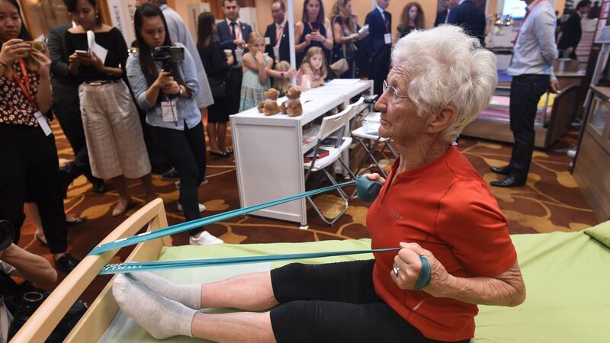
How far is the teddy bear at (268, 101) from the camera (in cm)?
278.1
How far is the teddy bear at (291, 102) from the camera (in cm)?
267.6
